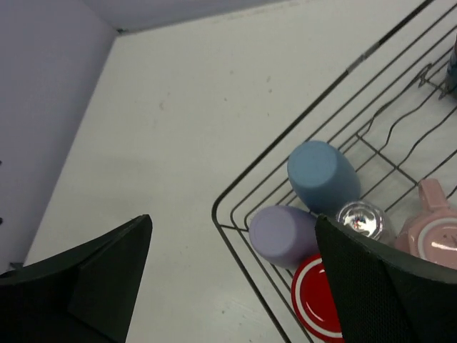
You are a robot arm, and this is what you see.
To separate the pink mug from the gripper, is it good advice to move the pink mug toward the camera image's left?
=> no
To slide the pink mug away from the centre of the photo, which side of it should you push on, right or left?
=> left
